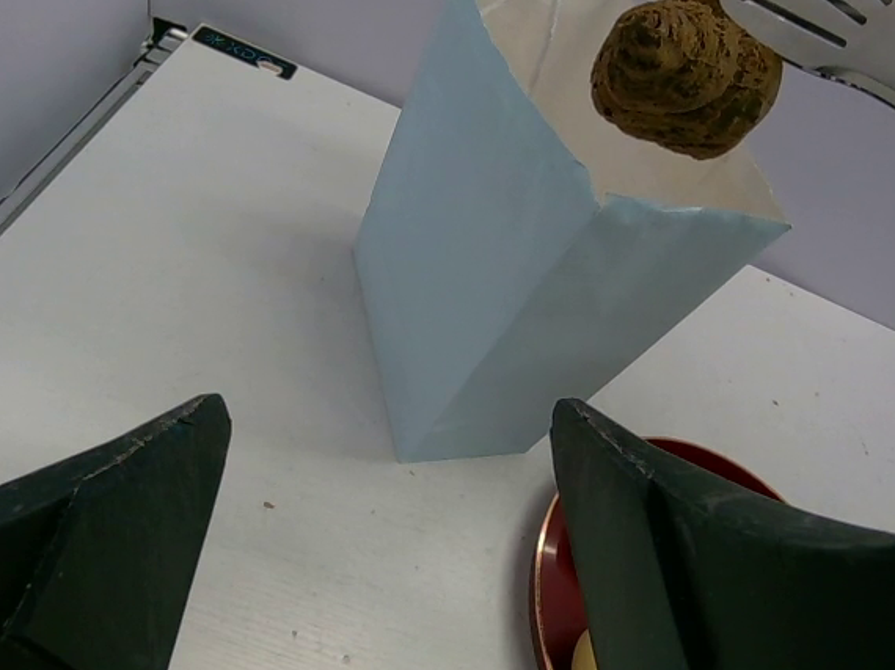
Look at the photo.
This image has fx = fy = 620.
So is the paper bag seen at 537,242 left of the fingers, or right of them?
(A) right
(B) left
(A)
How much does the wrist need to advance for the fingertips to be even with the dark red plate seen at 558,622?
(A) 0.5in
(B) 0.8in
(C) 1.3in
(C)
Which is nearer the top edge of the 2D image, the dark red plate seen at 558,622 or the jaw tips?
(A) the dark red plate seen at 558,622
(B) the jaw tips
(B)
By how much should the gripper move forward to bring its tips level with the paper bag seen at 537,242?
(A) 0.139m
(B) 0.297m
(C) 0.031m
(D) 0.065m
(A)
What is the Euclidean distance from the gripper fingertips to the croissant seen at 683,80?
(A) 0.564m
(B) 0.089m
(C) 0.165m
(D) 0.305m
(C)
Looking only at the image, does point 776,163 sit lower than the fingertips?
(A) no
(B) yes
(A)
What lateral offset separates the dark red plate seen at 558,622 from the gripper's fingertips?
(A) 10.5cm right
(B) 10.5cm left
(A)
